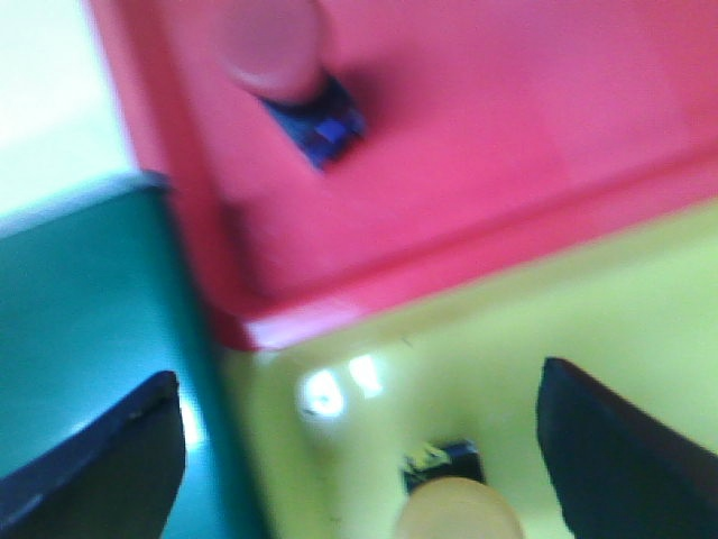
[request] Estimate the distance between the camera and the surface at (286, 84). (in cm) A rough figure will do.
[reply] 17cm from the camera.
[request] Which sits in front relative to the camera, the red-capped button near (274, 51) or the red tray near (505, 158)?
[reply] Should be the red-capped button.
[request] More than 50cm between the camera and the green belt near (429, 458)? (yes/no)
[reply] no
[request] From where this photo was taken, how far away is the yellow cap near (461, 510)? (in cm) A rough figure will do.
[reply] 15cm or so.
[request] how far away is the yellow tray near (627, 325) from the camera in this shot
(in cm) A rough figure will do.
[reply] I'd say 22cm.
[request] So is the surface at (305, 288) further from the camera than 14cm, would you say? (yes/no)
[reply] yes
